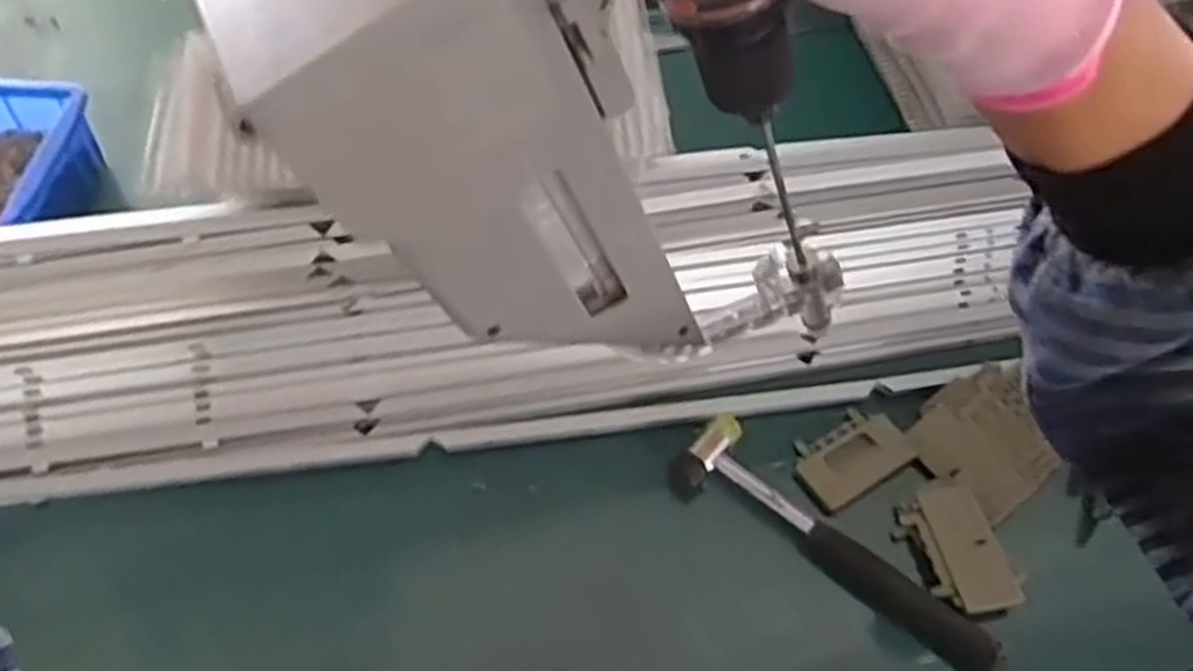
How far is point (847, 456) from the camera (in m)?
0.654
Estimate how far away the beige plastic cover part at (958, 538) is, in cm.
61.5
